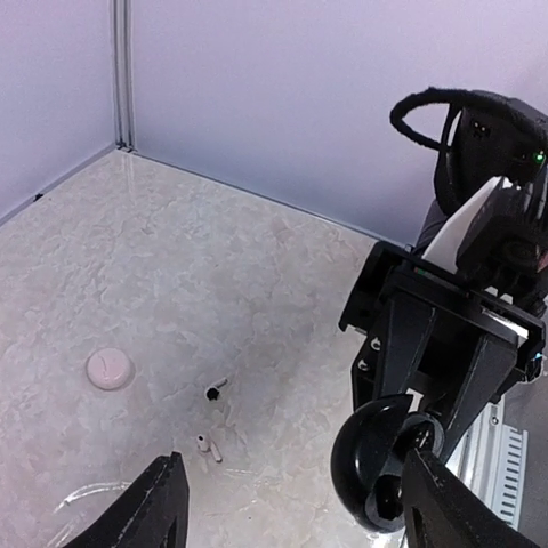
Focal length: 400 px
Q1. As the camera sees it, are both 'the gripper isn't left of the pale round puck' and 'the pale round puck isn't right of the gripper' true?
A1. yes

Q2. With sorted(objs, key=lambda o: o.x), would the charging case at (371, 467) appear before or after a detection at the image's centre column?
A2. after

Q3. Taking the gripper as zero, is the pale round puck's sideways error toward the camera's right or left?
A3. left

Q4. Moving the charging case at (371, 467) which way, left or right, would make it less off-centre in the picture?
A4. left

